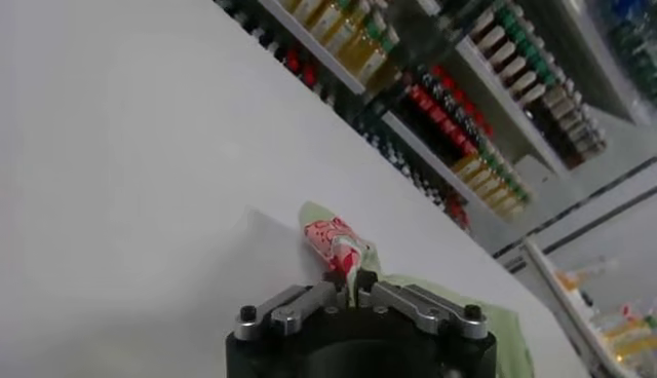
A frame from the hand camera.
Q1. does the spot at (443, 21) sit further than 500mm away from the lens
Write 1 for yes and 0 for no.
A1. 1

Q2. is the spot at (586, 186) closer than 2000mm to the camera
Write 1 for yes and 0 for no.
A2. 1

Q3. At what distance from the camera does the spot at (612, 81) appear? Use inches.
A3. Estimated at 52.0in.

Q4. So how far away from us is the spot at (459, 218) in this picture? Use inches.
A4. Looks like 64.5in.

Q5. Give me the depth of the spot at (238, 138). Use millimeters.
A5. Roughly 314mm.

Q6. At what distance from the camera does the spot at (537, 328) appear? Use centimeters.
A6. I'd estimate 68.1cm.

